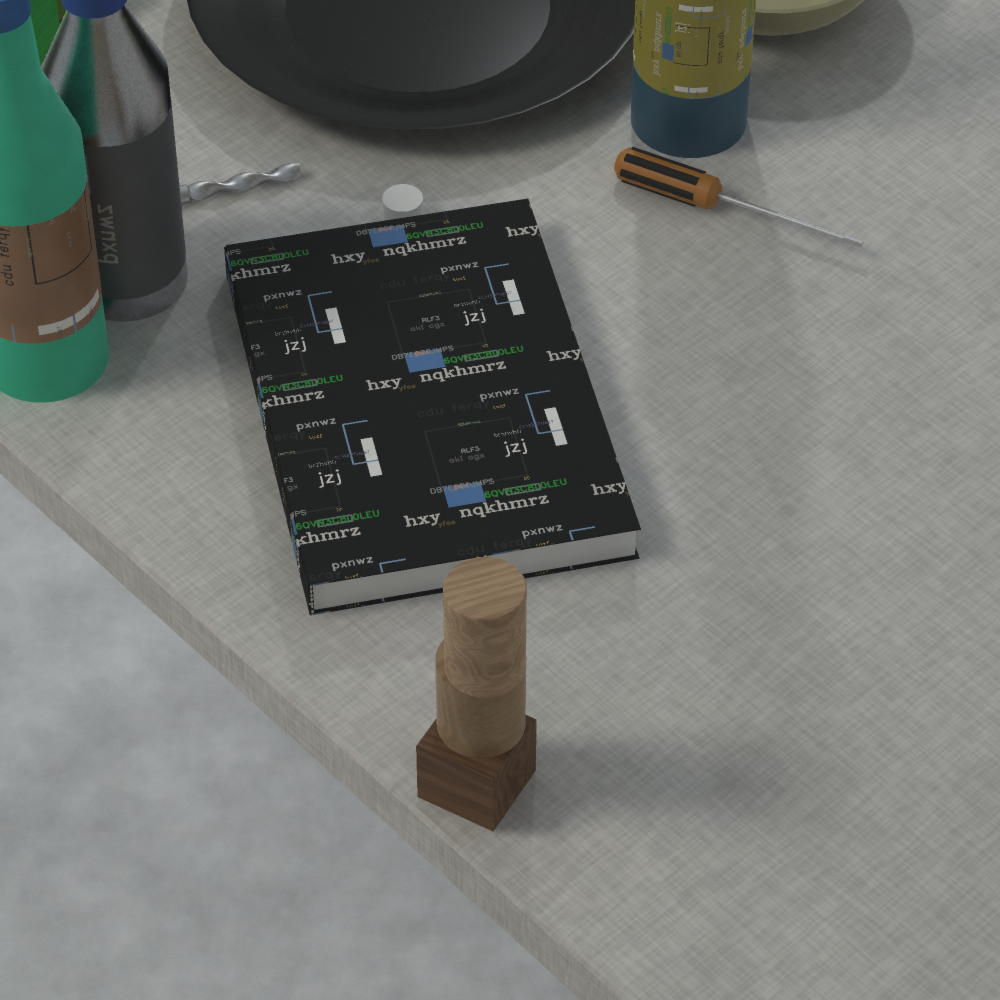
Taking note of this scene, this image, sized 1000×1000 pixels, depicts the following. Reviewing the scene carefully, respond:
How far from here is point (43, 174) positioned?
1.45m

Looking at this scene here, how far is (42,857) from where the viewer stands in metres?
2.33

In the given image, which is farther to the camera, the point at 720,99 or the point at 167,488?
the point at 720,99

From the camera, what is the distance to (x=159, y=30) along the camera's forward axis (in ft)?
5.69

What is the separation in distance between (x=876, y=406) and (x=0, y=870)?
0.99 meters

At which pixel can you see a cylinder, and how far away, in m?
(485, 626), 1.299 m

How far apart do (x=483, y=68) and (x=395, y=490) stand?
0.32m

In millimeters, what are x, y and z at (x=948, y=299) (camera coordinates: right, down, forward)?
(220, -98, 1601)

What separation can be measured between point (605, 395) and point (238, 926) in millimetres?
845

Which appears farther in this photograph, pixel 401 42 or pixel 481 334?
pixel 401 42

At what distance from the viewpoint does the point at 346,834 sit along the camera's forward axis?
7.689ft

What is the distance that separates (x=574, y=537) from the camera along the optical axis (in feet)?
4.82

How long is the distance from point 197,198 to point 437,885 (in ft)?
2.63

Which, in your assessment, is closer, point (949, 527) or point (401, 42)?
point (949, 527)

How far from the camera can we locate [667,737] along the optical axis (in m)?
1.42

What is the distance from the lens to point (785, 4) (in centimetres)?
174.4

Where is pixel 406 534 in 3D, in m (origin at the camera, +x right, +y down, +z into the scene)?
(-0.042, 0.016, 1.470)

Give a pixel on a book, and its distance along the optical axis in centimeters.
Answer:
[426, 404], 152.4 centimeters

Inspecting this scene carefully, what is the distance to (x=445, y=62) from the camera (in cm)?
171.2
